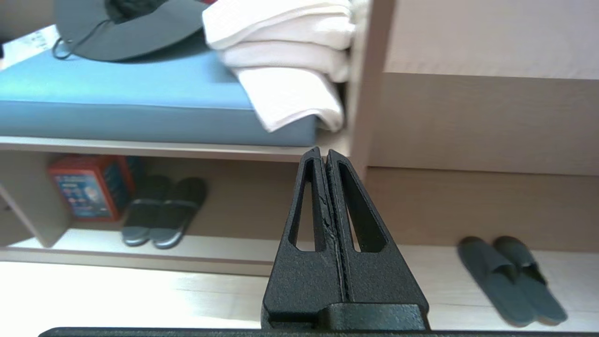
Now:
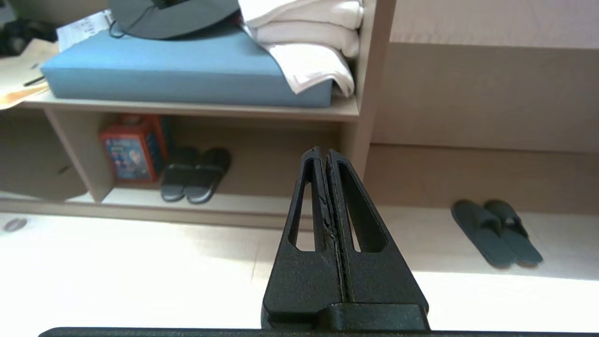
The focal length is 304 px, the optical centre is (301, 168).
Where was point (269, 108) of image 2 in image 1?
[240, 147]
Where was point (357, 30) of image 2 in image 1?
[347, 50]
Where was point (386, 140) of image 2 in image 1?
[382, 163]
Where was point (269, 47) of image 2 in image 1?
[240, 73]
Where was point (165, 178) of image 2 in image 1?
[129, 216]
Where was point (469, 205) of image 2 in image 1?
[477, 244]
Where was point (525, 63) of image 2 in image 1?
[537, 81]
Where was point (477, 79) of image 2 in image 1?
[483, 98]
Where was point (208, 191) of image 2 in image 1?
[178, 233]
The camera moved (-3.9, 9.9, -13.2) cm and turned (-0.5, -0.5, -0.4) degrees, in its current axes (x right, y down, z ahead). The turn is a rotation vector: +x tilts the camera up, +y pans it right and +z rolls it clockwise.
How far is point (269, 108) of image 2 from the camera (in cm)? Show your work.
Same point in image 1: (240, 147)
Lens distortion: small
Without the rotation = (240, 147) rotated by (0.5, 0.5, 0.4) degrees = (243, 144)
Shift in y = 144 − 108 = 36 px
Pixels from centre = 144 − 168 = -24 px
Depth = (focal length × move down − pixels from centre × move ahead) / shift = (304 × 9.9 − (-24) × (-13.2)) / 36 = (3009.6 − 316.8) / 36 = 2692.8 / 36 = 74.8 cm
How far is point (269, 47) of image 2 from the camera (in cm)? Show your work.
Same point in image 1: (240, 73)
Lens distortion: small
Without the rotation = (240, 73) rotated by (0.5, 0.5, 0.4) degrees = (243, 70)
Shift in x = 243 − 269 = -26 px
Pixels from centre = 243 − 301 = -58 px
Depth = (focal length × move right − pixels from centre × move ahead) / shift = (304 × (-3.9) − (-58) × (-13.2)) / (-26) = (-1185.6 − 765.6) / (-26) = -1951.2 / (-26) = 75.0 cm
